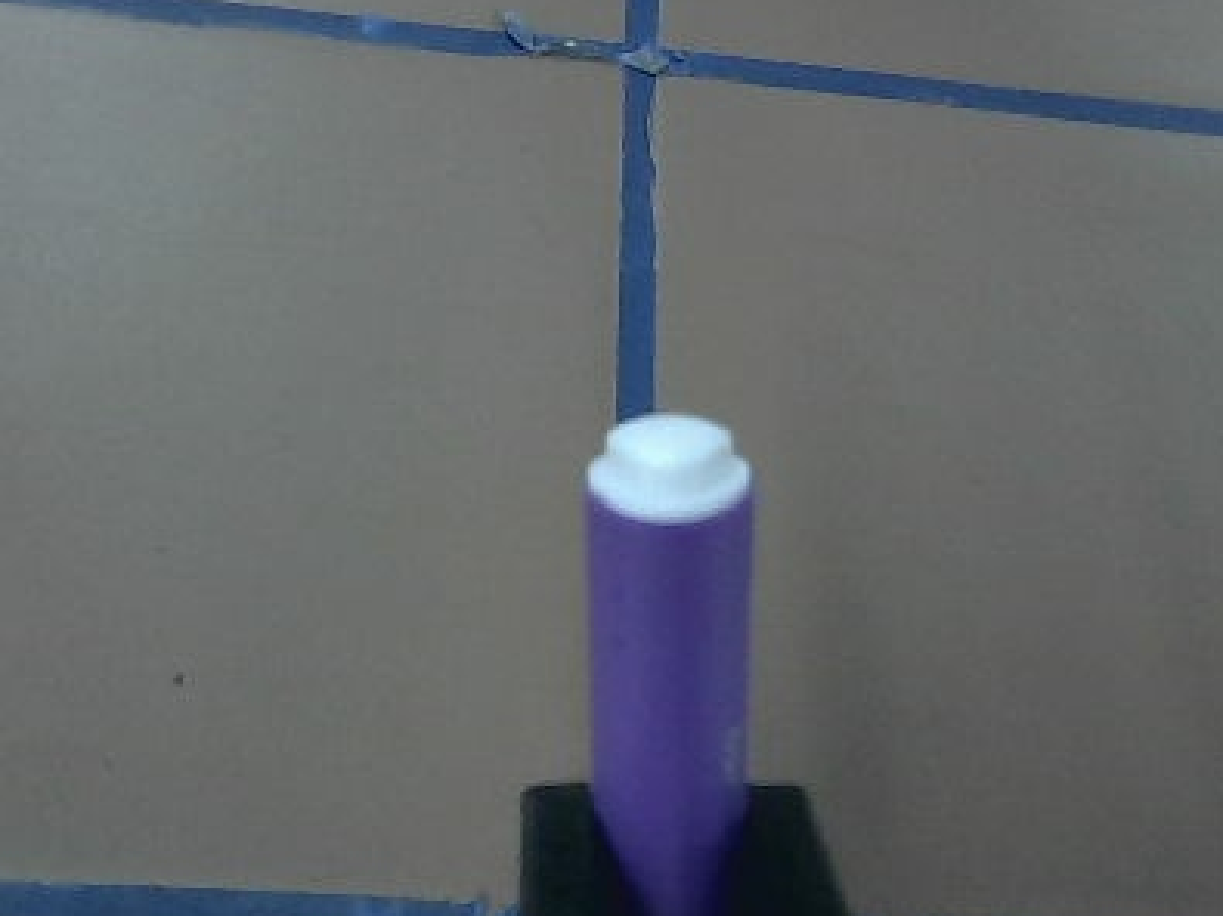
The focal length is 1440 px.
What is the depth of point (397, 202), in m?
0.382
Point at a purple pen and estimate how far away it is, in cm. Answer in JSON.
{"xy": [673, 481], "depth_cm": 13.0}
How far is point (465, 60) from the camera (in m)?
0.409
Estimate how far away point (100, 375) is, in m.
0.346
